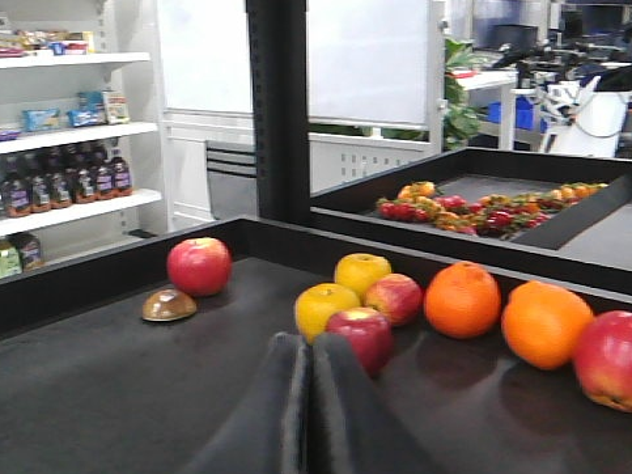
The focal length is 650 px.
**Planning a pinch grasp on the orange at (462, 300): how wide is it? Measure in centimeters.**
Approx. 9.0 cm

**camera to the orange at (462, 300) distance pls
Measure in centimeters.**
Approx. 77.4 cm

